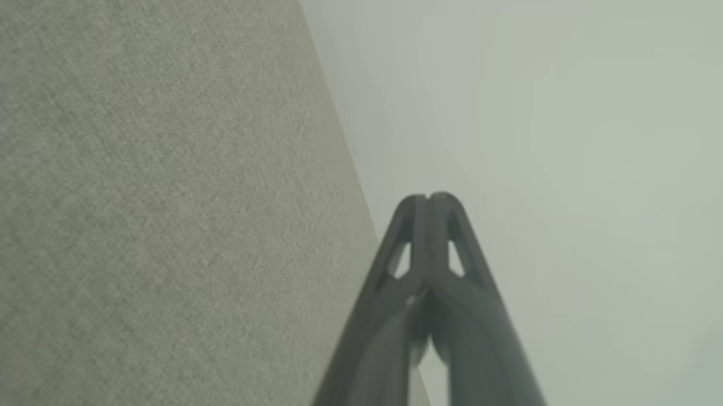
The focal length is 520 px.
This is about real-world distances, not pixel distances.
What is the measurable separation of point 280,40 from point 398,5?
0.867 ft

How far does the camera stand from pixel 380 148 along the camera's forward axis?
0.69m

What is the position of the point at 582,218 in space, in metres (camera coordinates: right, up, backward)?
(0.311, -0.022, -0.694)

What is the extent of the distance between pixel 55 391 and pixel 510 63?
52.9cm

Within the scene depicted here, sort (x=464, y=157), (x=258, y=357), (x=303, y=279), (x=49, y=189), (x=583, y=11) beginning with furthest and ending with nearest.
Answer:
1. (x=464, y=157)
2. (x=583, y=11)
3. (x=303, y=279)
4. (x=258, y=357)
5. (x=49, y=189)

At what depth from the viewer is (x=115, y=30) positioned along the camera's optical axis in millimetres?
207

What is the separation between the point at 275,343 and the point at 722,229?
2.192ft

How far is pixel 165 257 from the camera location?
8.79 inches

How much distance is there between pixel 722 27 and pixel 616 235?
1.036 feet

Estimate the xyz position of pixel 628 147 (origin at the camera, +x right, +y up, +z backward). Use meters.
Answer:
(0.339, 0.071, -0.615)

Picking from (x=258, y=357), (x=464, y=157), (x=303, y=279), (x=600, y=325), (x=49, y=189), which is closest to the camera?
(x=49, y=189)

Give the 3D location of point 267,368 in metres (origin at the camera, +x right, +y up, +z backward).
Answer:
(-0.048, -0.086, -0.286)

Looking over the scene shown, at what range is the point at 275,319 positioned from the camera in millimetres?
297

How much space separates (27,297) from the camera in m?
0.17

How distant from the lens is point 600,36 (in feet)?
1.76

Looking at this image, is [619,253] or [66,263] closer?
[66,263]

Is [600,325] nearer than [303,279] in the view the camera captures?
No

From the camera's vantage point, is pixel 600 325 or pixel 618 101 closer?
pixel 618 101

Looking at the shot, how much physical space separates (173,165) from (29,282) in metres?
0.08

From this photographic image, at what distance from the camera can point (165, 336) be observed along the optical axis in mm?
220

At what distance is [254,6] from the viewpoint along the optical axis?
315 mm

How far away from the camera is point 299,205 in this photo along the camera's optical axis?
1.118 ft
